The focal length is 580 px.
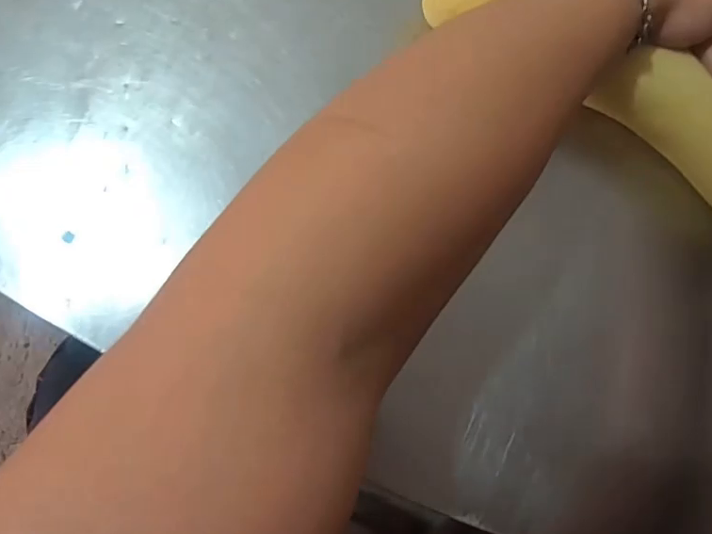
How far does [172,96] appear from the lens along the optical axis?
0.30 metres

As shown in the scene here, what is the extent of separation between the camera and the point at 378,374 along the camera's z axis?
176mm

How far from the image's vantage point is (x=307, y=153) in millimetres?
176

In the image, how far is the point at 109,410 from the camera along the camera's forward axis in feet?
0.45
